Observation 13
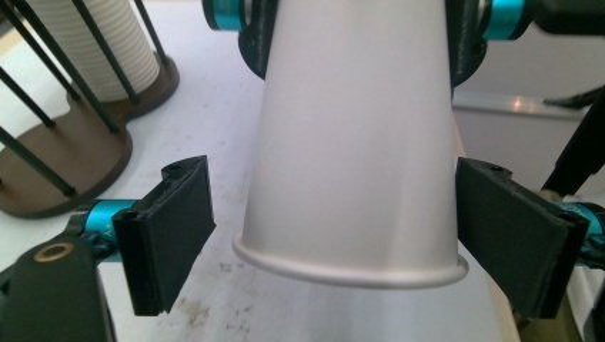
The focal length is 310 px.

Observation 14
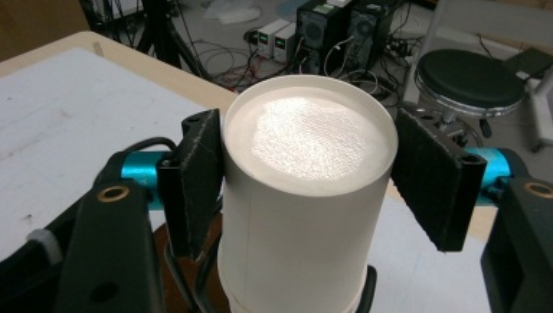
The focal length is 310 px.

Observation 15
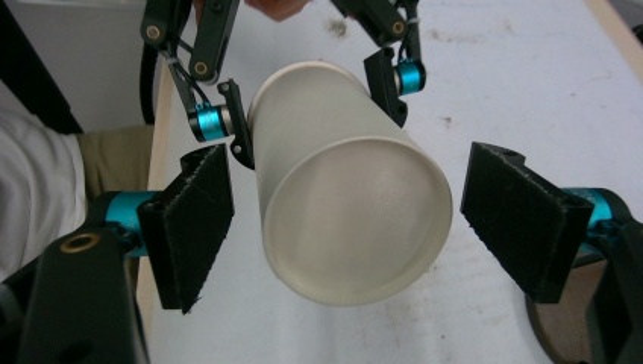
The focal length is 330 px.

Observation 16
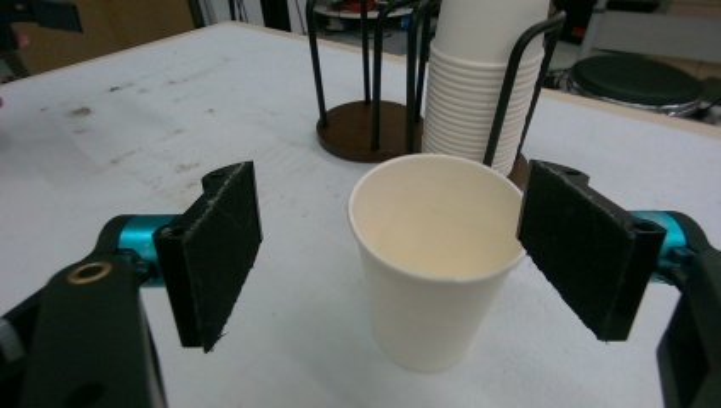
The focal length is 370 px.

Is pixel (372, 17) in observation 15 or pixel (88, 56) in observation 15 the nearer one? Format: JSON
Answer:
{"result": "pixel (372, 17) in observation 15"}
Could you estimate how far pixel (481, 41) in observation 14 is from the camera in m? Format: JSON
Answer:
{"result_m": 2.074}
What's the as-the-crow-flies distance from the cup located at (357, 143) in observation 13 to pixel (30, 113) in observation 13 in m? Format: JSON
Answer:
{"result_m": 0.372}
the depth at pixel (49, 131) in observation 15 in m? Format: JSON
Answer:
{"result_m": 0.354}
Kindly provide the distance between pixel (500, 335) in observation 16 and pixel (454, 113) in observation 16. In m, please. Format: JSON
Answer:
{"result_m": 0.147}
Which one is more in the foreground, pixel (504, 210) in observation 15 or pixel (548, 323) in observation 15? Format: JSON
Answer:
{"result": "pixel (504, 210) in observation 15"}
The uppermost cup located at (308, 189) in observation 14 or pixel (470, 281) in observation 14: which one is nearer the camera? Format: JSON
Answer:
{"result": "uppermost cup located at (308, 189) in observation 14"}
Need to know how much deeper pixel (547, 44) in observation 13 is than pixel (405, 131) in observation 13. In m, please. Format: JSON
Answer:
{"result_m": 1.236}
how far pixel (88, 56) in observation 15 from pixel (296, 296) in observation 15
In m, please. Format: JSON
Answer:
{"result_m": 1.240}
